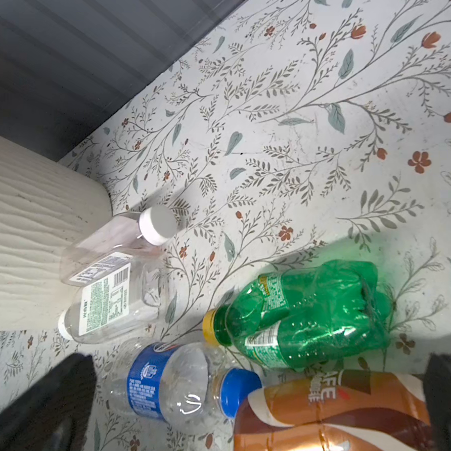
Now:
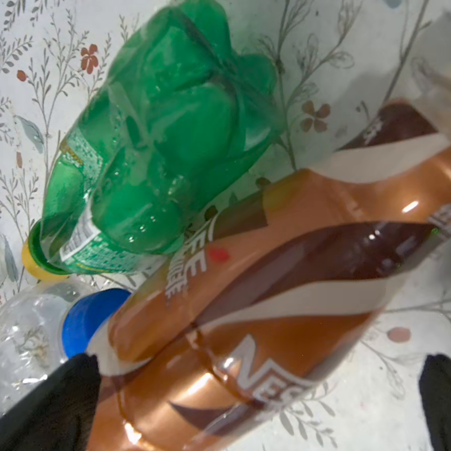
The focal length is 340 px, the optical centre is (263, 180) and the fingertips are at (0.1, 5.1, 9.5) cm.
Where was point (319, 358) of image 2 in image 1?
out of view
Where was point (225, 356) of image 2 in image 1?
[332, 444]
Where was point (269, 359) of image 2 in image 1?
out of view
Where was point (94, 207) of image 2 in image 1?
[280, 330]
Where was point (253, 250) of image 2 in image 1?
[361, 402]
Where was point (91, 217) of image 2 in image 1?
[276, 335]
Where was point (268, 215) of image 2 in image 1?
[371, 389]
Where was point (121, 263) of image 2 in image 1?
[272, 363]
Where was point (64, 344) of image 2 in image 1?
[223, 390]
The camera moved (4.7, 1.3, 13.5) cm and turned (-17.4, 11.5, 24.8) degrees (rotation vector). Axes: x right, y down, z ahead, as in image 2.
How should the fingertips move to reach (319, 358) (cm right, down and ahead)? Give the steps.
Same point in image 1: out of view, so can't triangulate
Estimated depth: about 8.5 cm
Right of the camera: about 1.4 cm
Down from the camera: about 4.2 cm
Offset = (right, down, depth) - fingertips = (1.4, 4.2, 8.5) - (0.1, 5.1, 9.5) = (1.3, -0.9, -1.0) cm
Between the fingers? maybe
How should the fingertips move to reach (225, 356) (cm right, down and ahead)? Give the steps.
Same point in image 1: (332, 444)
Lens distortion: small, but non-square pixels can throw off triangulation
Estimated depth: about 8.5 cm
Right of the camera: about -1.0 cm
Down from the camera: about 4.1 cm
Offset = (right, down, depth) - fingertips = (-1.0, 4.1, 8.5) - (0.1, 5.1, 9.5) = (-1.1, -1.0, -1.0) cm
Between the fingers? maybe
